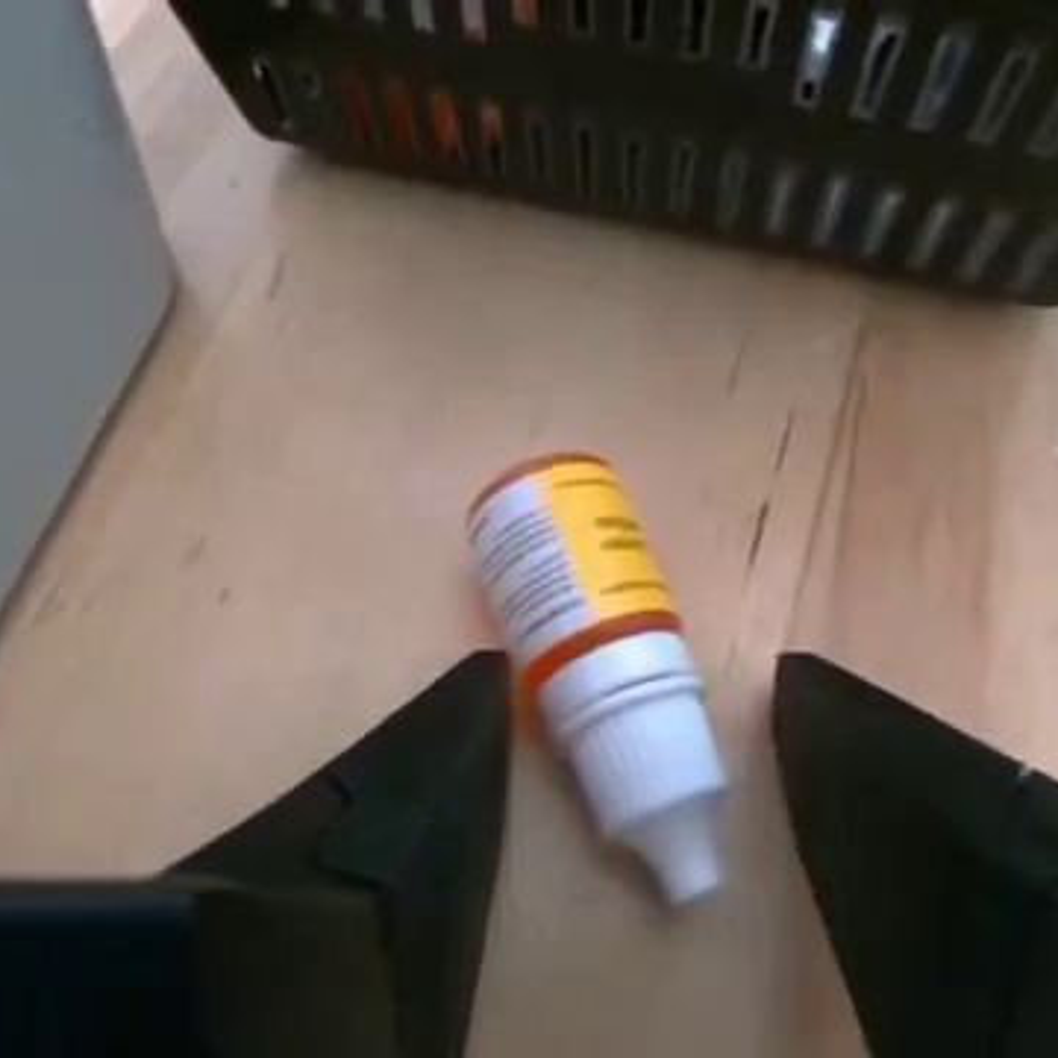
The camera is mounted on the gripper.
In the real world, the longest dimension of the small bottle @ x=574, y=586 is about 5.0cm.
The span of the small bottle @ x=574, y=586 from edge to edge is 1.7cm.
The estimated depth of the small bottle @ x=574, y=586 from the camera is 10.2cm.
